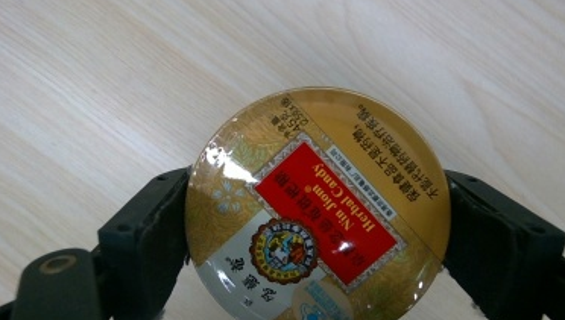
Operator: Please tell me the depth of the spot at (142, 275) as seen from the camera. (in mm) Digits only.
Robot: 64
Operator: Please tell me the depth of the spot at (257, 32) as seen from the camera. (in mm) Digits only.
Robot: 160
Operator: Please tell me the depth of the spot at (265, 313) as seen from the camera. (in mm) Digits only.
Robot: 75
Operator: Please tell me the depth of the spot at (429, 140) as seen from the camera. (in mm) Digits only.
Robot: 163
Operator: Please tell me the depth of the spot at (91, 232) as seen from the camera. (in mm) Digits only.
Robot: 164
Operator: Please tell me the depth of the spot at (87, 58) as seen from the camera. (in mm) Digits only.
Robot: 160
